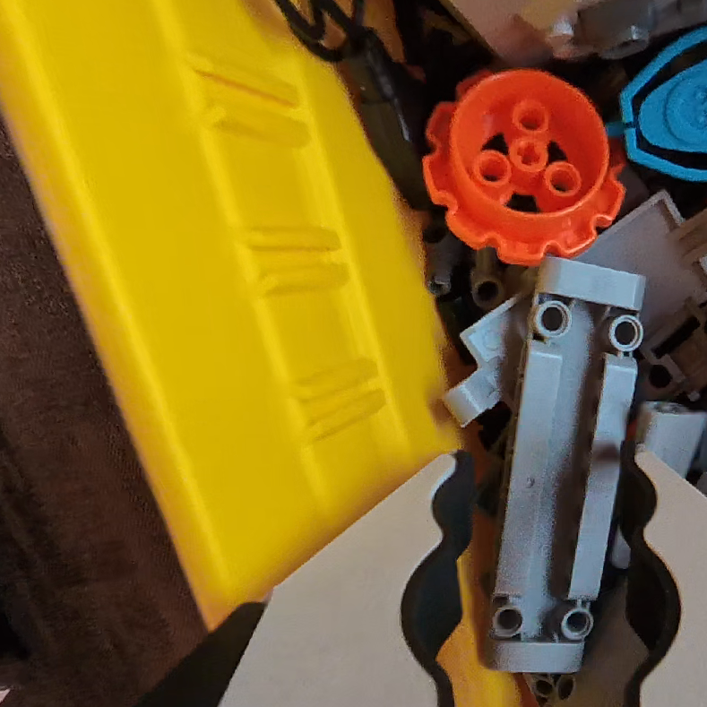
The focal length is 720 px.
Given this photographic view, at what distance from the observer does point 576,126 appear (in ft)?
0.488

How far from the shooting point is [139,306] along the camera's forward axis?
103 mm

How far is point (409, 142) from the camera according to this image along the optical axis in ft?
0.498

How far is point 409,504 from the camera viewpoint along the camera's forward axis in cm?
11.4

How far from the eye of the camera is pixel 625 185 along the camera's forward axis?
0.154 m

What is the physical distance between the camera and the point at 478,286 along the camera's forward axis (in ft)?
0.536

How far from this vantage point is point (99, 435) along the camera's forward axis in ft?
3.935

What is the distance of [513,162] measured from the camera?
0.486 ft

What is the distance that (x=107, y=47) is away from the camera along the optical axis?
110 millimetres
